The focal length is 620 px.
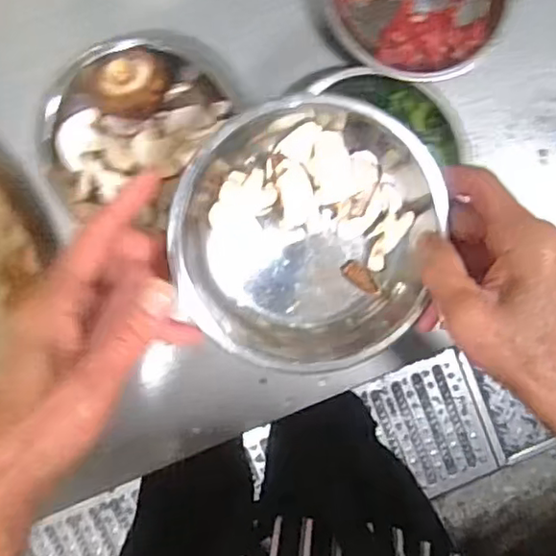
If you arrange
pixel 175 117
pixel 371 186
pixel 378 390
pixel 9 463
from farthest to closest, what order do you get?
pixel 378 390
pixel 175 117
pixel 371 186
pixel 9 463

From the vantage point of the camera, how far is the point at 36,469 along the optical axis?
0.293 m

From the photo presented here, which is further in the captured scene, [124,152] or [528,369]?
[124,152]

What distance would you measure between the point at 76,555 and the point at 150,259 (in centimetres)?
118.1

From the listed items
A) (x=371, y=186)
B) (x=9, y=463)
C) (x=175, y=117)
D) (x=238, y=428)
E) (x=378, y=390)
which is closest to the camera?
(x=9, y=463)

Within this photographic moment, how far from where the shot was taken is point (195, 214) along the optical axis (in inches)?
13.44

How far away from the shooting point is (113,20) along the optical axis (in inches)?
19.72

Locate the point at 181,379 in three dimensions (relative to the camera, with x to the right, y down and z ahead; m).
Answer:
(-0.077, 0.080, 0.512)

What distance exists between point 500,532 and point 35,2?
1323 millimetres

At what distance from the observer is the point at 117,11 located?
19.58 inches

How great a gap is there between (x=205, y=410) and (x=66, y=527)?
997 millimetres

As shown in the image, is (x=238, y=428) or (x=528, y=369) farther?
(x=238, y=428)

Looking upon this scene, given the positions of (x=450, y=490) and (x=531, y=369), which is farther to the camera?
(x=450, y=490)

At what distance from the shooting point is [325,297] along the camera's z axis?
1.212 ft

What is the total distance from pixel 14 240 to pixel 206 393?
18.7 centimetres

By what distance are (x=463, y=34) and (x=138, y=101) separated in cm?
25.3

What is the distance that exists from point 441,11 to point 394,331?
0.916 feet

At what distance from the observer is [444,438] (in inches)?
52.72

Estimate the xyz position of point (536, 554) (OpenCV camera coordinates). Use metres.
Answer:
(0.549, 0.583, 1.332)

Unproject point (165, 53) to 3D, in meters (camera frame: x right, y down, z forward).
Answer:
(-0.083, -0.168, 0.458)

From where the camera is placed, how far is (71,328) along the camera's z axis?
12.10 inches

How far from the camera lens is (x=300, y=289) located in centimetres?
36.9

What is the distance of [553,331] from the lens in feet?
0.987
